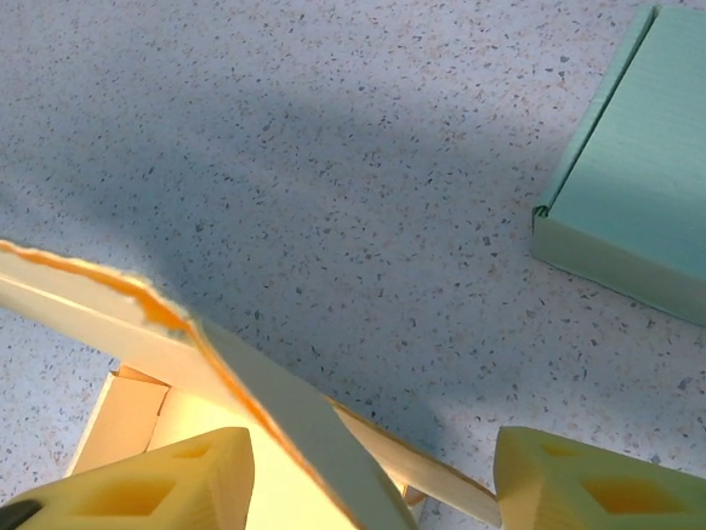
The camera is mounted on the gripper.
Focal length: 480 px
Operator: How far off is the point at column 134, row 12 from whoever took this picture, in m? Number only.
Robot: 0.381
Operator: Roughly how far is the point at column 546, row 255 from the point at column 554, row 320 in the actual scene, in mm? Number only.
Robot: 29
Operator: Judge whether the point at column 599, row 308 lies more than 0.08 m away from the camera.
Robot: yes
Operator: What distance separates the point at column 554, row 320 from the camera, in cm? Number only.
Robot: 20.3
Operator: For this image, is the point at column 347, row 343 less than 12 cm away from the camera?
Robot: no
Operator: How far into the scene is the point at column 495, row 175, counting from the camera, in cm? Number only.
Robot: 23.4
